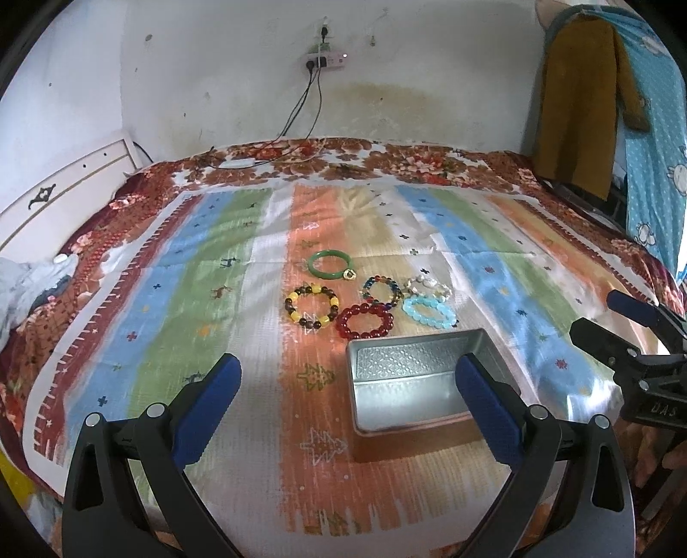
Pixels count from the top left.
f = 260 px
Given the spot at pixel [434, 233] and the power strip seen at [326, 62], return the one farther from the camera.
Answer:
power strip seen at [326, 62]
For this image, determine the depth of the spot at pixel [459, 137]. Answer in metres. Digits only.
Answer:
1.083
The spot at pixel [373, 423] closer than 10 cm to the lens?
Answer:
nope
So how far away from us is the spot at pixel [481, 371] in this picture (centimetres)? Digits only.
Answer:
9.2
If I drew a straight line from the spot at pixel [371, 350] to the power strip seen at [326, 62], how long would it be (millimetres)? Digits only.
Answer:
1095
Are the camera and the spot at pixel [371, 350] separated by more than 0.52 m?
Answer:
nope
